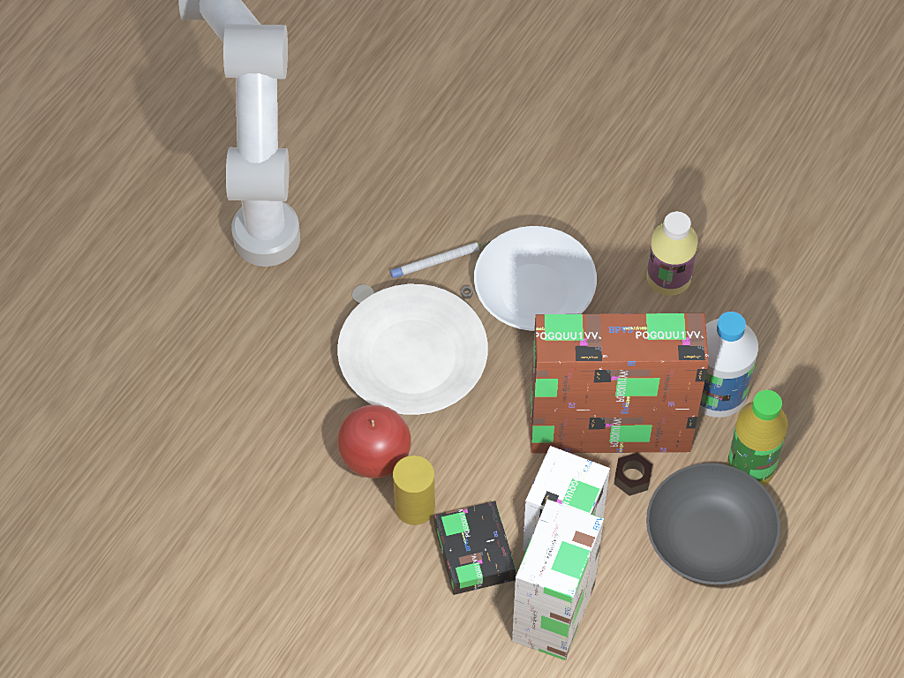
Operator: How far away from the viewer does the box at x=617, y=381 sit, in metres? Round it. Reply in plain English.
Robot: It's roughly 2.3 m from the lens.
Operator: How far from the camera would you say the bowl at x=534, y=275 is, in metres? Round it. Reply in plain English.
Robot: The depth is 2.5 m.
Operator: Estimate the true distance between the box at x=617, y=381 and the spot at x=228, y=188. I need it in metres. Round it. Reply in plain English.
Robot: Estimated: 0.5 m.
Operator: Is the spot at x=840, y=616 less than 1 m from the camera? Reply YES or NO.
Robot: NO
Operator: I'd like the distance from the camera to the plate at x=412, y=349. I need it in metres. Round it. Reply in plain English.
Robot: The camera is 2.5 m from the plate at x=412, y=349.
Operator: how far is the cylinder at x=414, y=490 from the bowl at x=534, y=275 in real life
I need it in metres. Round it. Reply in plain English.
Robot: Somewhere around 0.4 m.
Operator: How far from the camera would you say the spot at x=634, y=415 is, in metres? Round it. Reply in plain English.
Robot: The camera is 2.4 m from the spot at x=634, y=415.
